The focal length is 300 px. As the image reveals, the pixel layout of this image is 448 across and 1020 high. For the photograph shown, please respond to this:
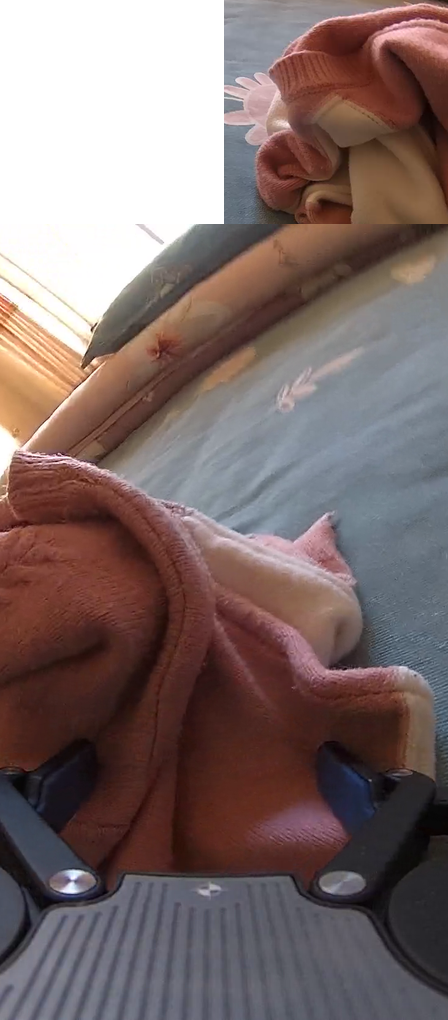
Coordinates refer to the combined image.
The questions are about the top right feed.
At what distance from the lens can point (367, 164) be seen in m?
0.145

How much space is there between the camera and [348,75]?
0.134 m

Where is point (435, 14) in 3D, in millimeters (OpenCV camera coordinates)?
(46, -47, 128)

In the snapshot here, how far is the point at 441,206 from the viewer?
12.9cm

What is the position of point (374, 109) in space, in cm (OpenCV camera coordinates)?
(1.7, -0.1, 12.8)

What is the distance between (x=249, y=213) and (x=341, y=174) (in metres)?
0.077

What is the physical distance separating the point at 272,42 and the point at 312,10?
0.190 m

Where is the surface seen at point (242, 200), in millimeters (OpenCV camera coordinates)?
(-68, 64, 202)

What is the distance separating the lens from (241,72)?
0.334 metres

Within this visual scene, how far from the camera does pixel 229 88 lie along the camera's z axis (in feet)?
0.999

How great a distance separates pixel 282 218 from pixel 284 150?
0.052 meters

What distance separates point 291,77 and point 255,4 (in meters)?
0.466

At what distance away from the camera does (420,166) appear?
0.133m

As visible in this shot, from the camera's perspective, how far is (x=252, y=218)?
7.54 inches

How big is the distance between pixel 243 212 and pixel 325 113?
0.111m

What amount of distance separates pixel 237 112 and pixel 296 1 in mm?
401

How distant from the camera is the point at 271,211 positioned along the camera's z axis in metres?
0.199

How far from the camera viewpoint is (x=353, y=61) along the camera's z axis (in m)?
0.138
